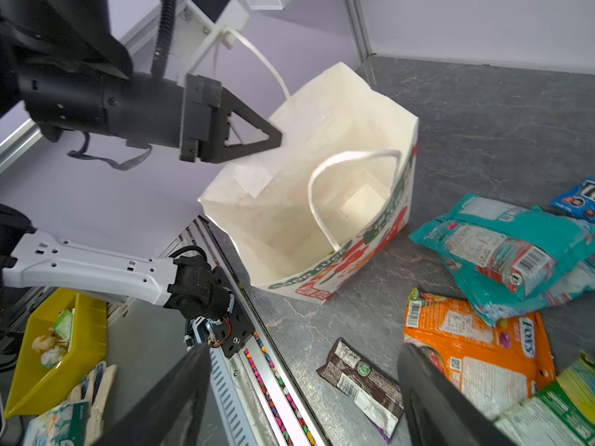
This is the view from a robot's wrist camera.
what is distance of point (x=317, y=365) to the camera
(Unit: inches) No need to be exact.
roughly 16 in

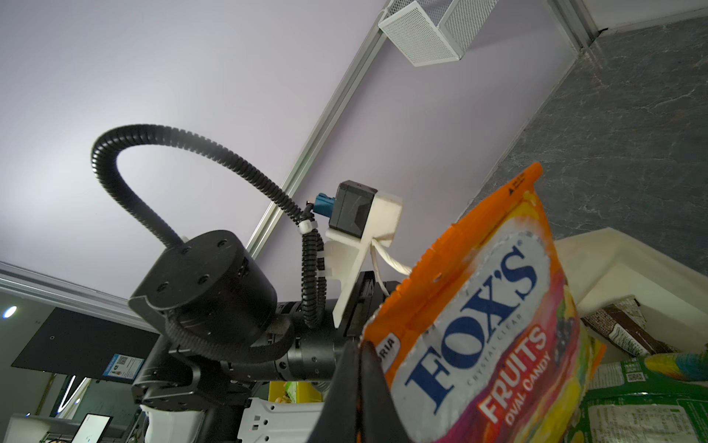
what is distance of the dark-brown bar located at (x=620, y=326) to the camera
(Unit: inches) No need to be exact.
roughly 10 in

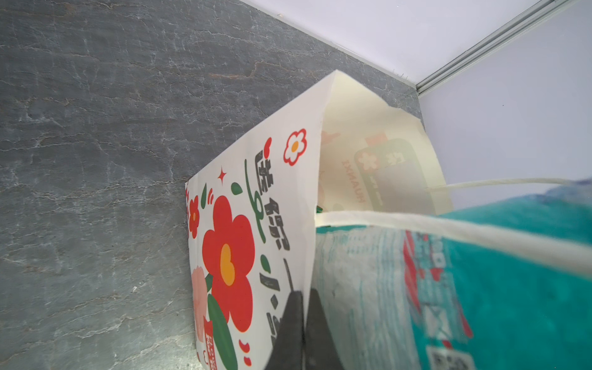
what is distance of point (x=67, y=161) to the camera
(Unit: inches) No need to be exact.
roughly 10 in

